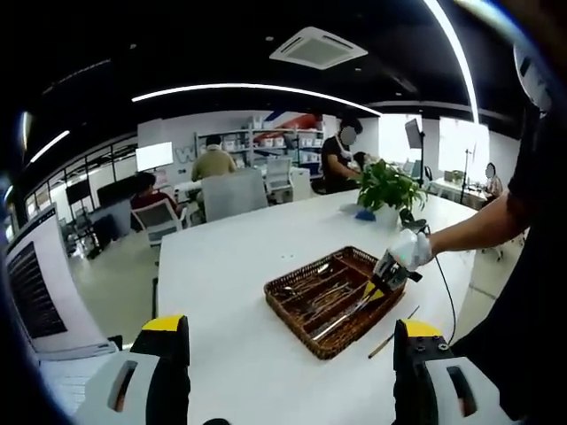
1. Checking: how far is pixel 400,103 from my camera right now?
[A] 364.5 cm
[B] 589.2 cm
[A] 364.5 cm
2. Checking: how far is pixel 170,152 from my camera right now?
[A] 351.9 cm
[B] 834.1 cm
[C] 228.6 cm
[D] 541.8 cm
[C] 228.6 cm
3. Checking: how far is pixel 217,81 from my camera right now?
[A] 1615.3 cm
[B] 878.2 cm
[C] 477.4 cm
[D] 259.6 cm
[D] 259.6 cm
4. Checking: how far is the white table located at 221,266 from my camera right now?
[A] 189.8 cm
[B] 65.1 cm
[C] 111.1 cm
[B] 65.1 cm
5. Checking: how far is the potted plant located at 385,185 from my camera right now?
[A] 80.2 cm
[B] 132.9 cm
[A] 80.2 cm
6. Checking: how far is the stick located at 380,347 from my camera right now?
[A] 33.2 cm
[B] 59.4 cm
[A] 33.2 cm
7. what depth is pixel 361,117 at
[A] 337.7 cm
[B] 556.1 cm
[B] 556.1 cm
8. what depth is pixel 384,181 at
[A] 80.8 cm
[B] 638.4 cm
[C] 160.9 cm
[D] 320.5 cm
[A] 80.8 cm
